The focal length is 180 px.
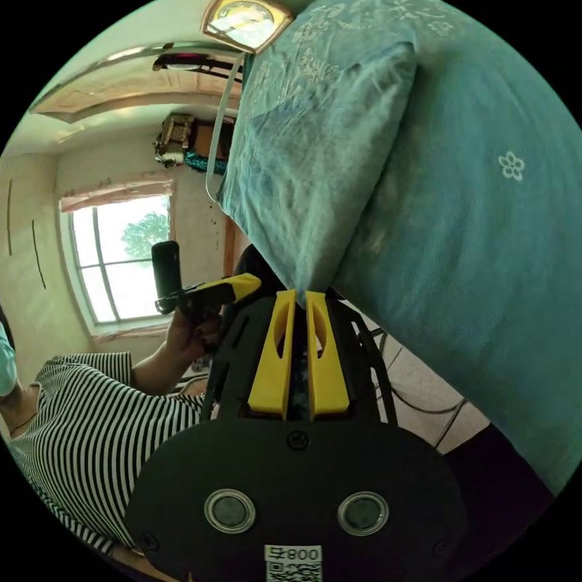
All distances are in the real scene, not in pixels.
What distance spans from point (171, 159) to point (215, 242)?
1.677 meters

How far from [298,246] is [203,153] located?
8.390 ft

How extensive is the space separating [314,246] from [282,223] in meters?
0.080

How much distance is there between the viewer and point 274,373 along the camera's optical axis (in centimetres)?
6.9

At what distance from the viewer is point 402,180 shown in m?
0.135

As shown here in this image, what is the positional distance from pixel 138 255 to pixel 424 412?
4317 millimetres

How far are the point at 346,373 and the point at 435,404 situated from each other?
0.860m

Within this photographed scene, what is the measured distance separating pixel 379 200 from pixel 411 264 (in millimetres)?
71

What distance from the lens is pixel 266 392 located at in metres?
0.062

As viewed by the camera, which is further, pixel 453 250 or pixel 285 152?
pixel 285 152

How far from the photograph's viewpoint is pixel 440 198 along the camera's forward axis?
10.7 centimetres

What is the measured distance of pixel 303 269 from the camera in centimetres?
22.3

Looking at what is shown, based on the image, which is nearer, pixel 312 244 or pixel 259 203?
pixel 312 244

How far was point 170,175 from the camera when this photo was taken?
2.224 m

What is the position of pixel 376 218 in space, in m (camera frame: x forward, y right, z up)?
(0.168, 0.086, 0.074)

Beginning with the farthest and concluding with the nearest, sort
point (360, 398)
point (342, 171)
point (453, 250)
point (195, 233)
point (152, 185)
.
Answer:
1. point (195, 233)
2. point (152, 185)
3. point (342, 171)
4. point (453, 250)
5. point (360, 398)

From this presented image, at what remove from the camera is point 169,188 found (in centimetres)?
232.2

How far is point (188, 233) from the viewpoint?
2871mm

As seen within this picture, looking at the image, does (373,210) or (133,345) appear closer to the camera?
(373,210)

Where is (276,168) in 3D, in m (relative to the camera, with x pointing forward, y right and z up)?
(0.262, -0.024, 0.198)

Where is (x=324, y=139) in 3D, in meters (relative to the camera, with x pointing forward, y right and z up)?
(0.178, 0.039, 0.183)

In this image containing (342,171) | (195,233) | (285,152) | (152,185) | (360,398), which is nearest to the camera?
(360,398)

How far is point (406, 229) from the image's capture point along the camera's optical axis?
0.142 metres
